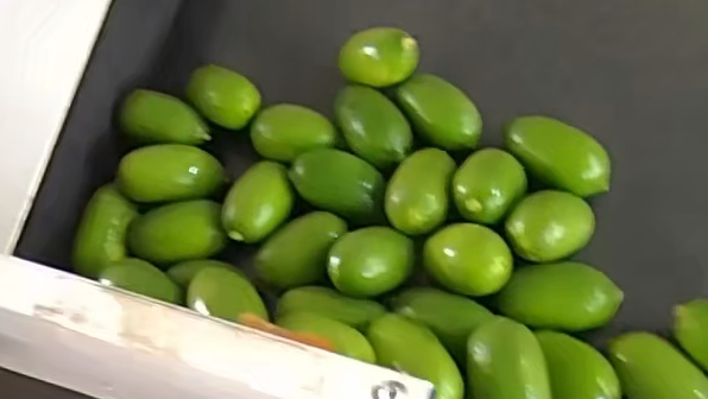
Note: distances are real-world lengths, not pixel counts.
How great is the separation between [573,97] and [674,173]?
0.278ft

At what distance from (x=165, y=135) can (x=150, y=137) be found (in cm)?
1.1

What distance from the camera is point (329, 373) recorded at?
292 millimetres

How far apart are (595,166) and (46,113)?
0.35 metres

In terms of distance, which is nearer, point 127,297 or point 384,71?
point 127,297

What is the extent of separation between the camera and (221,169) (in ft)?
1.65

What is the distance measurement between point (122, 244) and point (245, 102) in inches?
4.95

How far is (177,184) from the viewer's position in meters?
0.48

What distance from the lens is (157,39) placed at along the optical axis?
1.789 feet

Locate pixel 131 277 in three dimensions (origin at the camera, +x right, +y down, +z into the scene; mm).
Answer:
(-131, 46, 422)

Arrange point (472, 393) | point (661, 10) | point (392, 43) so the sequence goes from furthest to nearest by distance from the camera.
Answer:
point (661, 10) → point (392, 43) → point (472, 393)

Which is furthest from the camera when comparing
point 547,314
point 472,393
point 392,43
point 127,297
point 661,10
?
point 661,10

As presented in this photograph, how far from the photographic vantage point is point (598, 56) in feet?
1.68

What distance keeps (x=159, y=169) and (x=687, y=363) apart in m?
0.34

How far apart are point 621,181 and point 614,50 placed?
10.4cm

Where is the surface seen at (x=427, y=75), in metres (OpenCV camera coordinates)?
(0.050, -0.085, 0.489)

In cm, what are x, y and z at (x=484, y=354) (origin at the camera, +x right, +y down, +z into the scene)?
(6.8, 8.1, 37.4)

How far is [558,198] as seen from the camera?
0.43 meters

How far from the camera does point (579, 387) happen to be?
1.263ft

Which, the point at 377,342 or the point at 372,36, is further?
the point at 372,36

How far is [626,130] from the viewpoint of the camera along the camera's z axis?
49.0cm

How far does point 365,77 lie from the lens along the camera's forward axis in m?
0.48
